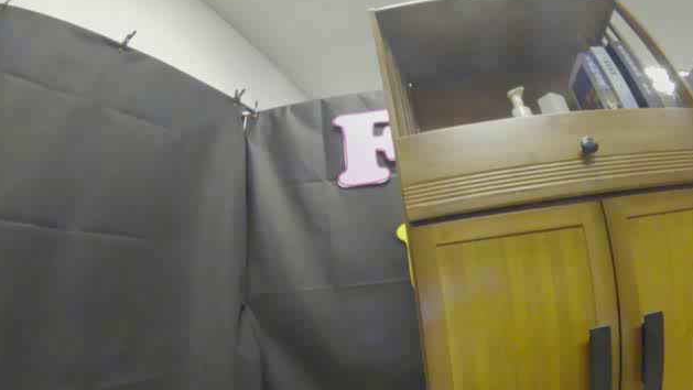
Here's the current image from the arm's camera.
[request] I'd like the distance from the camera to the shoe cabinet near column 576, row 302. (Unit: mm)
[reply] 345 mm
[request] camera to the point at column 292, row 346 distance pls
(Unit: mm)
[reply] 1036 mm
